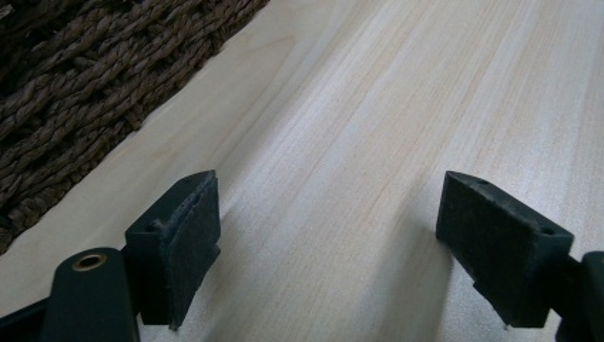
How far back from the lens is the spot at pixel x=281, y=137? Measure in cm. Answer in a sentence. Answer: The spot at pixel x=281, y=137 has a depth from the camera of 12.4 centimeters.
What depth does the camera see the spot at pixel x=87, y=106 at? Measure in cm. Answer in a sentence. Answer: The spot at pixel x=87, y=106 appears at a camera distance of 10.2 centimeters.
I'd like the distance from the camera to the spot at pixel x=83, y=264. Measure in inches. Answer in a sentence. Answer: The estimated depth of the spot at pixel x=83, y=264 from the camera is 2.4 inches.
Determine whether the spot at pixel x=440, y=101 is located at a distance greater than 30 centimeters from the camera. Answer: No
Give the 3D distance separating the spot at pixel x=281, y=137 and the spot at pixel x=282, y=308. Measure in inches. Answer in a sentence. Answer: The estimated distance from the spot at pixel x=282, y=308 to the spot at pixel x=281, y=137 is 2.5 inches.
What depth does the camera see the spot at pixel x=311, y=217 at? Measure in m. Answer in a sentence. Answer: From the lens, the spot at pixel x=311, y=217 is about 0.109 meters away.
